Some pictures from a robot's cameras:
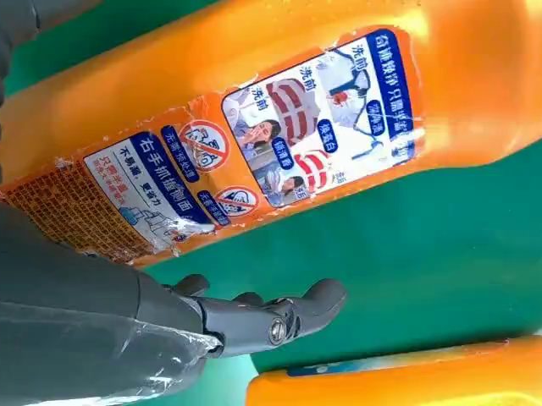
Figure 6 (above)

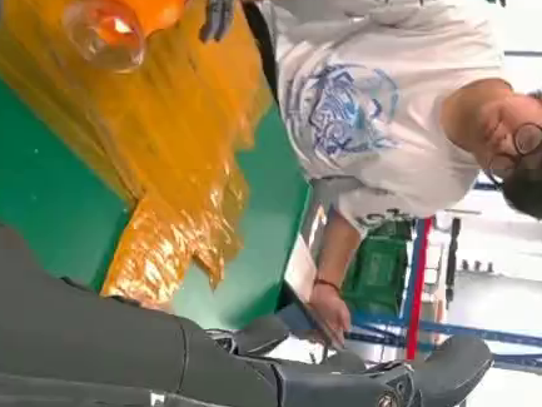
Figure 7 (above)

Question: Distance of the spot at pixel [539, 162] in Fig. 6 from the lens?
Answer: Around 17.8 centimeters.

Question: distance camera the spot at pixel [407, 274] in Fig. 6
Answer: 22.6 centimeters, roughly.

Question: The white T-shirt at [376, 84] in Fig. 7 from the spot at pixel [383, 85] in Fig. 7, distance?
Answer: roughly 1.2 centimeters

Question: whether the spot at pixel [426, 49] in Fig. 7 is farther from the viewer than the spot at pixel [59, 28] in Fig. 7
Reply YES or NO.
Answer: YES

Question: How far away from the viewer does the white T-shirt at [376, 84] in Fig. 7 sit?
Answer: The white T-shirt at [376, 84] in Fig. 7 sits about 85.9 centimeters away.

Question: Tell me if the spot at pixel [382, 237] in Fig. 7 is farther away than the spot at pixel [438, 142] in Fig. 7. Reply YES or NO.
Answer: YES

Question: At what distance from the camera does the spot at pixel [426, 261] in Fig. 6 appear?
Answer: Close to 22.0 centimeters.

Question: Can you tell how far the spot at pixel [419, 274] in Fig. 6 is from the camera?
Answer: Its depth is about 22.6 centimeters.

